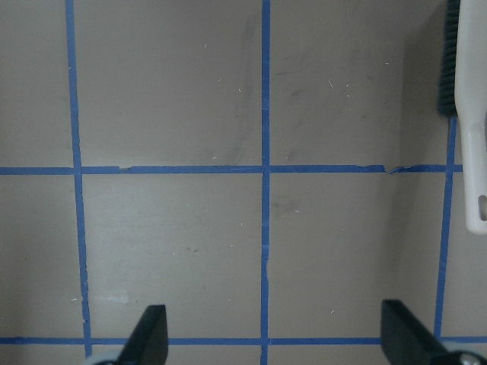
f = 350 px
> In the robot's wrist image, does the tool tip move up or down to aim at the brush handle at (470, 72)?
up
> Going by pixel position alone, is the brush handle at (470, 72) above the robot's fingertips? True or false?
true
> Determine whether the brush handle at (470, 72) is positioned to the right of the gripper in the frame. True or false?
true
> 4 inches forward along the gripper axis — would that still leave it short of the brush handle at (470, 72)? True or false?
true
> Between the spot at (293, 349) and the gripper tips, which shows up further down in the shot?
the spot at (293, 349)
